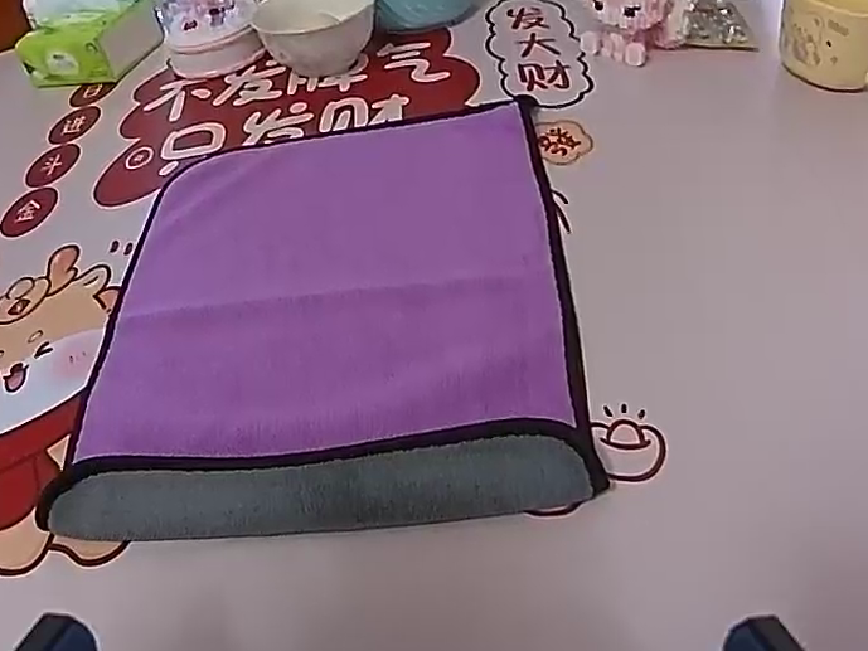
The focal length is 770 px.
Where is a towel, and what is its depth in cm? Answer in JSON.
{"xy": [339, 338], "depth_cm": 44.4}
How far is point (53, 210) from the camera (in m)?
0.582
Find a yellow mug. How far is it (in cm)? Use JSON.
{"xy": [835, 30], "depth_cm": 50.0}
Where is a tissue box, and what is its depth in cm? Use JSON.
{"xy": [87, 48], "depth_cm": 67.7}
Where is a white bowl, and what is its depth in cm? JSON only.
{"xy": [311, 25], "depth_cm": 64.5}
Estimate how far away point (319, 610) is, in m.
0.349
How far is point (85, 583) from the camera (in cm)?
37.2
